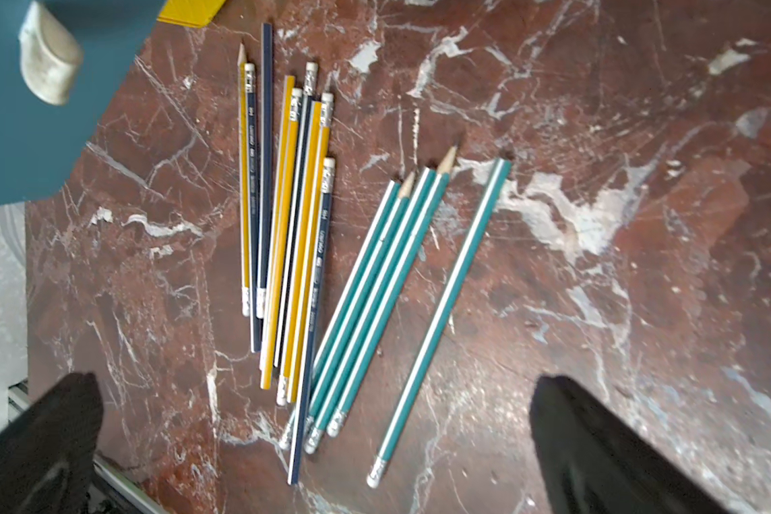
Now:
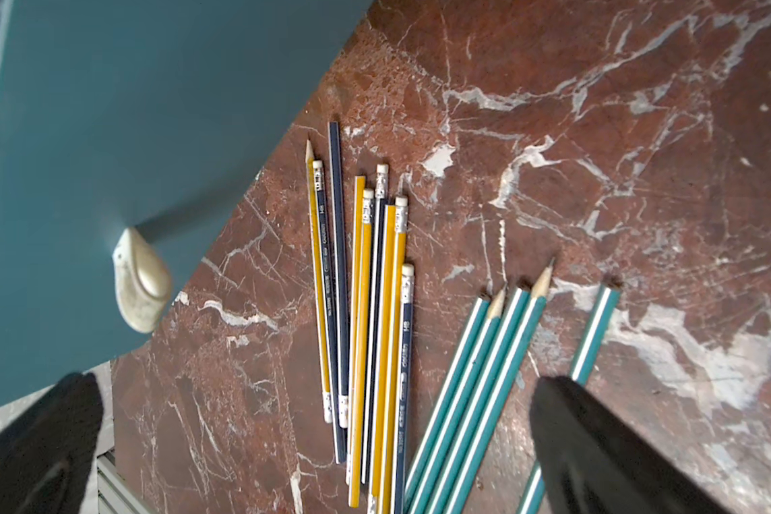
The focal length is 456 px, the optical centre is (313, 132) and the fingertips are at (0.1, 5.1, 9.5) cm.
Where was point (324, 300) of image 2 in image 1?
[248, 199]
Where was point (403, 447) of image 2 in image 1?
[314, 327]
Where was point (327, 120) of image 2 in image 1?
[261, 23]
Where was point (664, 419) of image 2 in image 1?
[538, 271]
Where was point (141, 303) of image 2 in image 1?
[47, 66]
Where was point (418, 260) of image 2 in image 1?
[339, 154]
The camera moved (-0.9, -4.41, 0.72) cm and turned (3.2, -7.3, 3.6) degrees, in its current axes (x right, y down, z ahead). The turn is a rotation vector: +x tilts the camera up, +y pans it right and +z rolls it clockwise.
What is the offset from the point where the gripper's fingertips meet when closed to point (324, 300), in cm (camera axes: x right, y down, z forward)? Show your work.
Same point in image 1: (248, 199)
Lens distortion: small, but non-square pixels can throw off triangulation
Depth ≈ 31.6 cm
Right of the camera ≈ 0.8 cm
Down from the camera ≈ 10.9 cm
From the fingertips = (right, down, depth) - fingertips = (0.8, 10.9, 31.6) - (0.1, 5.1, 9.5) = (0.7, 5.8, 22.1) cm
If I closed now, would that point be between the fingertips? no
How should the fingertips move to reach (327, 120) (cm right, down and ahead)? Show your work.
Same point in image 1: (261, 23)
Lens distortion: small, but non-square pixels can throw off triangulation
Depth ≈ 32.0 cm
Right of the camera = (x - centre x) × depth / focal length = (327 - 313) × 32.0 / 456 = 1.0 cm
Down from the camera = (y - centre y) × depth / focal length = (120 - 132) × 32.0 / 456 = -0.8 cm
From the fingertips = (right, down, depth) - fingertips = (1.0, -0.8, 32.0) - (0.1, 5.1, 9.5) = (0.9, -5.9, 22.5) cm
If I closed now, would that point be between the fingertips? no
